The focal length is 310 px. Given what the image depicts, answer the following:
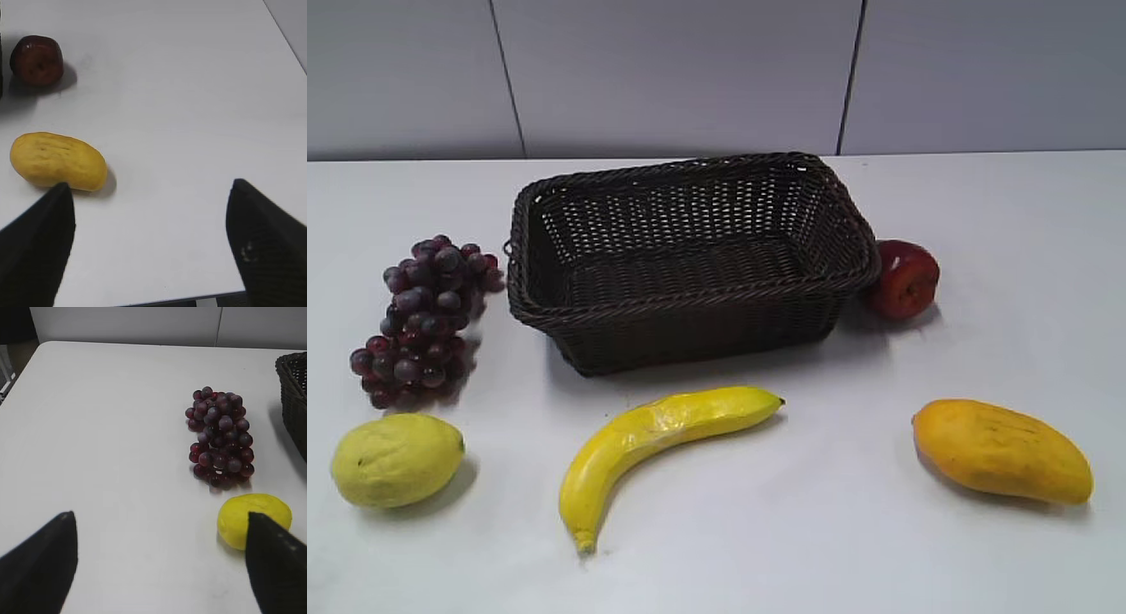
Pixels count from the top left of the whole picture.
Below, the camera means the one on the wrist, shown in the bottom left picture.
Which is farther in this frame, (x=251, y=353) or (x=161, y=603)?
(x=251, y=353)

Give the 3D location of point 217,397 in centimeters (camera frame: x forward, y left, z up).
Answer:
(45.9, -9.4, 9.3)

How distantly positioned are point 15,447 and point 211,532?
11.51 inches

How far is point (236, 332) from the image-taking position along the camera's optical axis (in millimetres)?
637

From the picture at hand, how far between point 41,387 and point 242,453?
1.171ft

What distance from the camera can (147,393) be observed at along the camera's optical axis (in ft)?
1.736

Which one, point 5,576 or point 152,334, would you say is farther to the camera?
point 152,334

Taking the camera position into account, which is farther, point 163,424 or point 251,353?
point 251,353

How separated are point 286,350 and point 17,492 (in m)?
0.559

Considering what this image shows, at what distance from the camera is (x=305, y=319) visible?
61.2 cm

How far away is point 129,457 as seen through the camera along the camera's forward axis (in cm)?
43.6

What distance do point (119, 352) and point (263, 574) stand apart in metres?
0.575

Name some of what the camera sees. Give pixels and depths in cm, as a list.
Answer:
- lemon [235,519]: 31.2 cm

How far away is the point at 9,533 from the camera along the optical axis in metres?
0.359

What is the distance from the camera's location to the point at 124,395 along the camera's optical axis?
1.723 feet

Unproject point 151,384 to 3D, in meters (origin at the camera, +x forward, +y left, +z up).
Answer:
(0.545, 0.004, 0.132)

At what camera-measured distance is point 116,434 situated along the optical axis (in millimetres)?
466

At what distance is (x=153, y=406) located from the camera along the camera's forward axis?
1.664 feet
